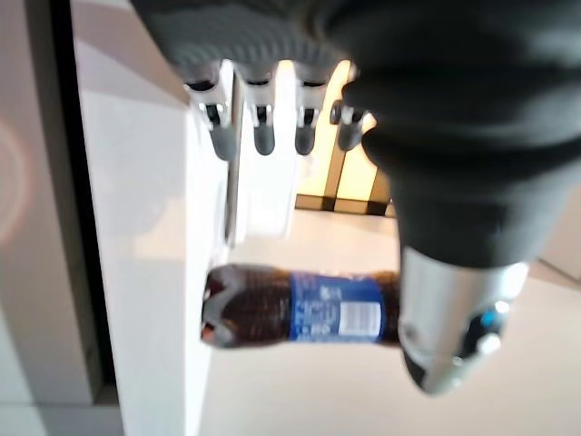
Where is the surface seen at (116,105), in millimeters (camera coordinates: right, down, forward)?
(-71, -50, 113)

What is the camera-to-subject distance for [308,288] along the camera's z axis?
9.07 inches

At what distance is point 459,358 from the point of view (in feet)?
0.321

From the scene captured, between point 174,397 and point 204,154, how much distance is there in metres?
0.157

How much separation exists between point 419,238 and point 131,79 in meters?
0.119

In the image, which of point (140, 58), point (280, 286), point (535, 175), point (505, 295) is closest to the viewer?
point (535, 175)

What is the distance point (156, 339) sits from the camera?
0.543 feet

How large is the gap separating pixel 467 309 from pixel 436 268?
0.017m

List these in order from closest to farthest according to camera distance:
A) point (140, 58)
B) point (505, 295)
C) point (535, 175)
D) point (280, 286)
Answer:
point (535, 175) < point (505, 295) < point (140, 58) < point (280, 286)

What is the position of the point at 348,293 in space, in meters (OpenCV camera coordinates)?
(0.042, 0.049, 0.232)

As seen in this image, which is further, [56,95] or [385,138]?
[56,95]

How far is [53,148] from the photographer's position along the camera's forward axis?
136 millimetres

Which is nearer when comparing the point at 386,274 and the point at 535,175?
the point at 535,175

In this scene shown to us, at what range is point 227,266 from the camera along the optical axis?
0.789ft

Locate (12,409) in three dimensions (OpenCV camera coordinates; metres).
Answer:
(-0.204, 0.126, 0.200)

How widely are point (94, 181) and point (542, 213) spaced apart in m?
0.155

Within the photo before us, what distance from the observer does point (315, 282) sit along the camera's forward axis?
0.774 feet

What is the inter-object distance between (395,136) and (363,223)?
854 millimetres

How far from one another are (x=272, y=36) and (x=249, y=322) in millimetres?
191

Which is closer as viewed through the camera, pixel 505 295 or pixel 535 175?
pixel 535 175

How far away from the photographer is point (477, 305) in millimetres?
84

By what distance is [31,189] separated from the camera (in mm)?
138

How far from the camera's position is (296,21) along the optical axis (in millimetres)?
61
